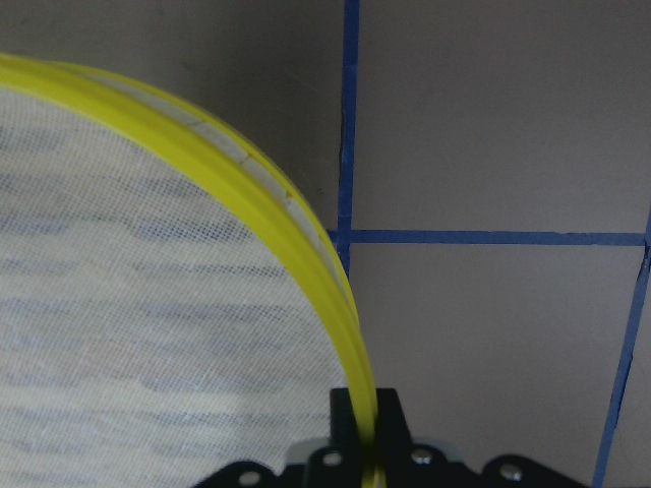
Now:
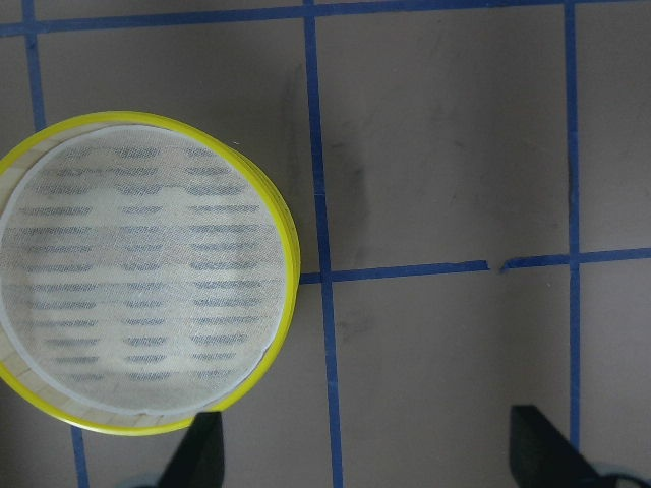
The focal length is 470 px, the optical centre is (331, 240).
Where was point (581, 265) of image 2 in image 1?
[352, 245]
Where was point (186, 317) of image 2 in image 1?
out of view
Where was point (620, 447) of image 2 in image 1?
hidden
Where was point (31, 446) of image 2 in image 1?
out of view
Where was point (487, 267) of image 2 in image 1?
hidden
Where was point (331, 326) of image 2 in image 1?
hidden
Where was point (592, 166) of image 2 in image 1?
[375, 115]
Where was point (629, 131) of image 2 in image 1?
[430, 71]
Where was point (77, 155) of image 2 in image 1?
out of view
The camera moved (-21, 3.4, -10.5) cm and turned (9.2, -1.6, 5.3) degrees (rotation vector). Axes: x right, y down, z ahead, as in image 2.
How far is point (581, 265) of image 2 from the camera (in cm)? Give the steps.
Match in image 1: (352, 245)
Lens distortion: small
Without the rotation = (352, 245) rotated by (-9.2, 1.6, -5.3) degrees = (369, 319)
Shift in x = 369 - 581 = -212 px
Pixels from centre = 369 - 331 = 38 px
Depth = (focal length · move right - pixels from centre · move ahead) / shift = (470 · (-21) - 38 · (-10.5)) / (-212) = (-9870 - (-399)) / (-212) = -9471 / (-212) = 44.7 cm
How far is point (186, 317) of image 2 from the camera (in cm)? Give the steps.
Match in image 1: out of view, so can't triangulate
Depth ≈ 34.7 cm
